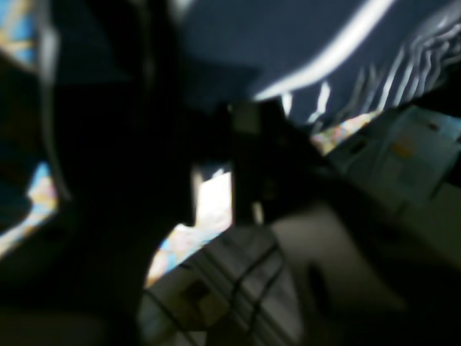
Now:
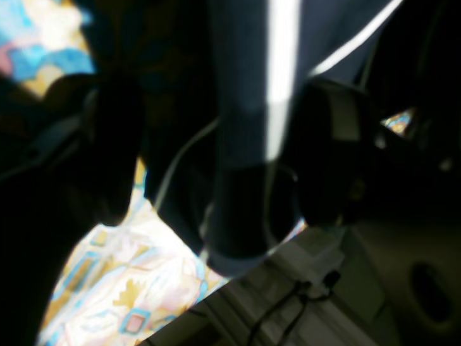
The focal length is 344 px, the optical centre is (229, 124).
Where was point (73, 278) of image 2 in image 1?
hidden
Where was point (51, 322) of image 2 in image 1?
out of view
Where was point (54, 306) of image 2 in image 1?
out of view
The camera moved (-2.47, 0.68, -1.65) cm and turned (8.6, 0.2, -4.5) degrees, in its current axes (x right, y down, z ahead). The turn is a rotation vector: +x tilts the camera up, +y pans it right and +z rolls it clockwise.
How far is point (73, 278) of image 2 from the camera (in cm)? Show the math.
In image 1: hidden, so can't triangulate
Depth ≈ 13.4 cm
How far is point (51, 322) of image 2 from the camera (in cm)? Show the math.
In image 1: out of view, so can't triangulate
Depth ≈ 13.6 cm
